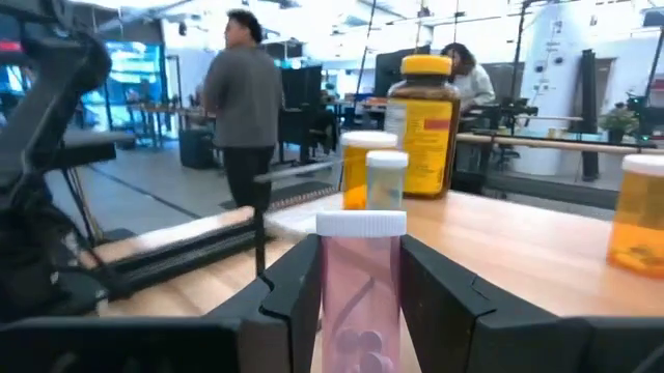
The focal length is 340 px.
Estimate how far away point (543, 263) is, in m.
0.205
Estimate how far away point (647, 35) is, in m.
3.323
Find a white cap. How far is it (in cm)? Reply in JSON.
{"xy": [360, 222], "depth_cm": 9.9}
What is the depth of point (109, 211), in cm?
315.8
